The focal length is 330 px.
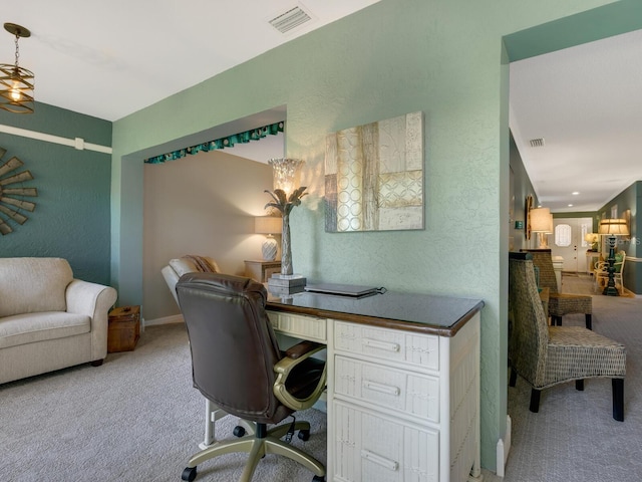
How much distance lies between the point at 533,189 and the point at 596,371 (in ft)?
19.5

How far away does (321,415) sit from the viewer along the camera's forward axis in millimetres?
2178

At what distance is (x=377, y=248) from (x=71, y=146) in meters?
3.79

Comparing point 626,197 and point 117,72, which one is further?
point 626,197

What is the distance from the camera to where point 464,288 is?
1662 millimetres

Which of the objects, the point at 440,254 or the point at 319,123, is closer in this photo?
the point at 440,254

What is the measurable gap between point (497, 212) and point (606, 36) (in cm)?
99

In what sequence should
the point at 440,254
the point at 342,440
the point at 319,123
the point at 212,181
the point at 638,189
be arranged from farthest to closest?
the point at 638,189 > the point at 212,181 > the point at 319,123 > the point at 440,254 > the point at 342,440

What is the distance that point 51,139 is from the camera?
3584 millimetres

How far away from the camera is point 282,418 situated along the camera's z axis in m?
1.38

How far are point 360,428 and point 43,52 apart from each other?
3.38 meters

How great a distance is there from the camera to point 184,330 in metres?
4.18

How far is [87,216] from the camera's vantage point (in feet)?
12.6

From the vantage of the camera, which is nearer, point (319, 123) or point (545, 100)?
point (319, 123)

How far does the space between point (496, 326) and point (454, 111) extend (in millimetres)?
1091

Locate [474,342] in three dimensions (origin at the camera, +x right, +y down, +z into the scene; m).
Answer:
(0.72, 0.48, 1.54)

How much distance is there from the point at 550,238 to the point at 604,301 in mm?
7891

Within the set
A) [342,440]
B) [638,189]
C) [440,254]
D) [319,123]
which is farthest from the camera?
[638,189]

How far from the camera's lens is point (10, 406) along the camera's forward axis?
224 cm

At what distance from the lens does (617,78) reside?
268 centimetres

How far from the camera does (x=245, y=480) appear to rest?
4.65ft

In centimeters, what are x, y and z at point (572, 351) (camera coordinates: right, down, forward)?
(163, 72, 213)

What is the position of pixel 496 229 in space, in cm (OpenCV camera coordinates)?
(84, -6, 158)
